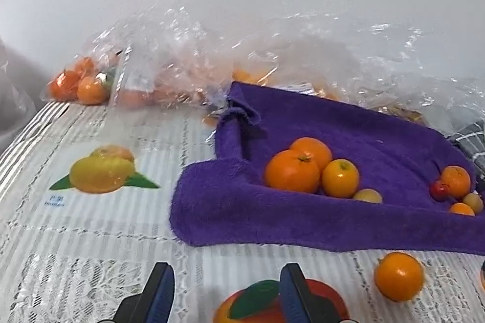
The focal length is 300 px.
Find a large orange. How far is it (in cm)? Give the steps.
Location: (290, 169)
Edges: (265, 167), (320, 174)
Span in pixels = sqrt((320 - 265)**2 + (174 - 167)**2) = 55 px
Real span ~ 4.2 cm
Depth = focal length * real span / span in pixels = 300 * 4.2 / 55 = 22.9 cm
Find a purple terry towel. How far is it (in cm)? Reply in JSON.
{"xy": [222, 202], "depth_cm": 18.4}
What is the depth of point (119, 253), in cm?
17.5
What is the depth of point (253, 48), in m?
0.377
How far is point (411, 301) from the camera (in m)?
0.176
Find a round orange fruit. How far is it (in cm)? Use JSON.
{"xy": [341, 176], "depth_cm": 22.9}
